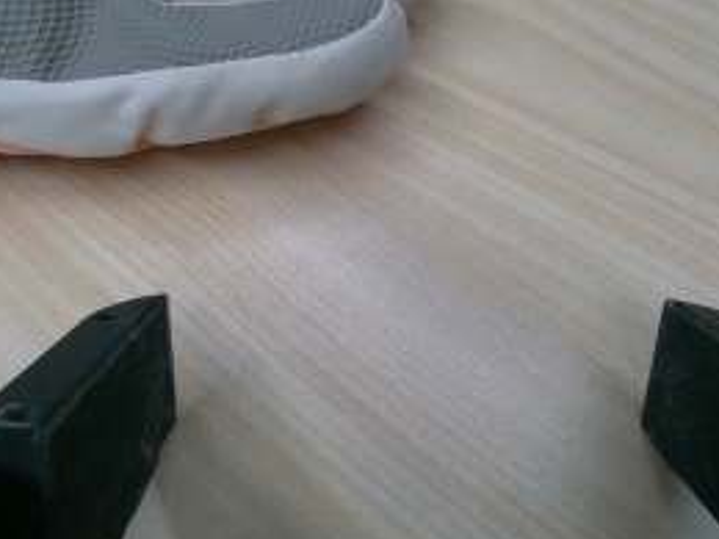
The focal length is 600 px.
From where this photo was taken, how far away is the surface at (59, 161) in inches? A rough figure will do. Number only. 5
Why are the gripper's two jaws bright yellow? They aren't yellow; both jaws are black or very dark.
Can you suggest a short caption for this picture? Open gripper above a wood-grain surface
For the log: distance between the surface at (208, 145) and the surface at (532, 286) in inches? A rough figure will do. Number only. 3
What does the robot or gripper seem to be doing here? Its jaws are open over a bare patch of the surface, perhaps on the way to pick something up, though the task isn't clear.
